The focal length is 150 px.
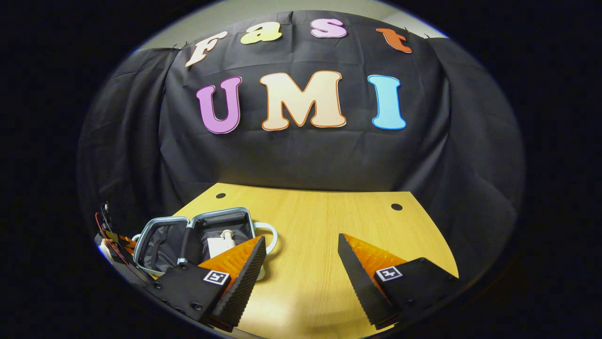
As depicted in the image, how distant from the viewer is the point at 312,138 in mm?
648

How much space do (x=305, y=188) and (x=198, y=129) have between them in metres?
0.701

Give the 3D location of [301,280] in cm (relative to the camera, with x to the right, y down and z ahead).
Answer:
(0.2, 31.8, 30.1)

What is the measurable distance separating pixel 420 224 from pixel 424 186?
0.393m

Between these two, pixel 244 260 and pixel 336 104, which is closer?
pixel 244 260

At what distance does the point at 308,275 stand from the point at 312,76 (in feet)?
2.808

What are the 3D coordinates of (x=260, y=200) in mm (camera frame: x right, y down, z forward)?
(-196, 143, 695)

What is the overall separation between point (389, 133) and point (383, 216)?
1.417ft

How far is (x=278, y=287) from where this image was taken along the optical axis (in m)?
0.278

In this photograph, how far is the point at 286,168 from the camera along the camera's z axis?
72.0 centimetres

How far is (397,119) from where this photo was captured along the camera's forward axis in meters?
0.572

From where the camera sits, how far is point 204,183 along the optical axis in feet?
2.637

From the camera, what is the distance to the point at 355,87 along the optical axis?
556 mm

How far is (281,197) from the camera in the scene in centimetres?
72.3

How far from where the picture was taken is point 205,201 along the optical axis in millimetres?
661

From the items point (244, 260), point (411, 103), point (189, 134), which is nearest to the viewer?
point (244, 260)

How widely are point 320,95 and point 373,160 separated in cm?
42.0

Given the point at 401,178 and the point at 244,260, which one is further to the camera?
the point at 401,178

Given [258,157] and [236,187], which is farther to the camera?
[236,187]

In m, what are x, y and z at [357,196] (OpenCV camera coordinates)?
(0.280, 0.123, 0.698)

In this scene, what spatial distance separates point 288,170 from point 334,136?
28.1cm

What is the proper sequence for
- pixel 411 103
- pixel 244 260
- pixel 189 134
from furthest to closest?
pixel 189 134 → pixel 411 103 → pixel 244 260

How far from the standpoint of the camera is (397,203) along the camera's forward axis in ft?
1.974
